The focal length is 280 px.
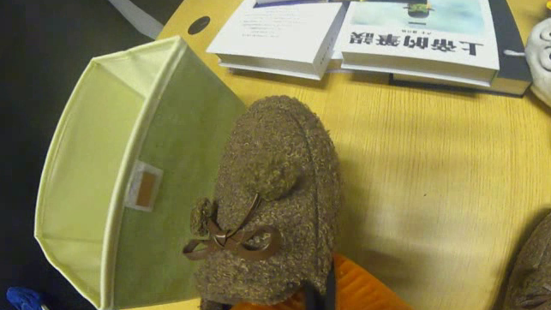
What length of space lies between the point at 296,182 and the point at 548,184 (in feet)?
0.92

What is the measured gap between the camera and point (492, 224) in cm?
20.8

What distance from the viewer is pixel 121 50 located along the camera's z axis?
772 millimetres

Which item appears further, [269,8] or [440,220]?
[269,8]

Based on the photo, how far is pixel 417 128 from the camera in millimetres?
277

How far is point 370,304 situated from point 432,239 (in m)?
0.19

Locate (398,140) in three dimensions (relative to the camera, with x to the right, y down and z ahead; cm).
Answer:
(13.2, -1.7, 28.2)

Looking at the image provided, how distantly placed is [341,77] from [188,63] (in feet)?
0.64

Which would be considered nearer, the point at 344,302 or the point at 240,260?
the point at 344,302

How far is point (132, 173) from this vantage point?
19.6 centimetres

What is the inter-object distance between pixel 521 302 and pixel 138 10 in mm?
1113

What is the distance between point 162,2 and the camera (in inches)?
26.90

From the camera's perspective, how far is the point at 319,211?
11.4 centimetres

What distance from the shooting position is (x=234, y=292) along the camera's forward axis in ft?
0.33

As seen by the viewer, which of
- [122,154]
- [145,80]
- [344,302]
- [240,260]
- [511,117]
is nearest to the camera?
[344,302]

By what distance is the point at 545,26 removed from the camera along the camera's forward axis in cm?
16.1

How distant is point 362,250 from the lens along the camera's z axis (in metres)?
0.26

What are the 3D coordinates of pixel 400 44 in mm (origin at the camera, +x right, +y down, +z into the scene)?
(118, -124, 235)

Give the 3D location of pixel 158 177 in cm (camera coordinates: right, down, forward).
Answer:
(-9.9, 2.2, 22.2)

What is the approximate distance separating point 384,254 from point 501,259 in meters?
0.12

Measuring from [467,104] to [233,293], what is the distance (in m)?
0.31

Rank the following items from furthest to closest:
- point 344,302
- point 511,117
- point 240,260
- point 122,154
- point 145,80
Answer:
point 122,154
point 145,80
point 511,117
point 240,260
point 344,302

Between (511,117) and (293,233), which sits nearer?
(293,233)
